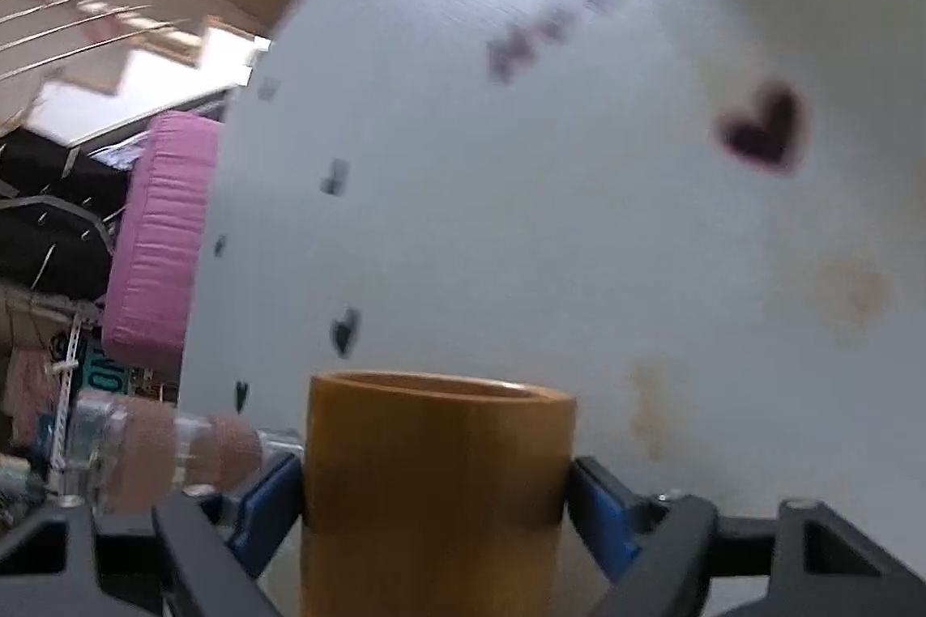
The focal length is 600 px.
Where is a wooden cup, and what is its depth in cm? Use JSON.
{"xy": [433, 481], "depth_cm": 10.8}
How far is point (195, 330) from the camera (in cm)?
55.7
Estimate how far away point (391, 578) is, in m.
0.109
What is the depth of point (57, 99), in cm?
141.8
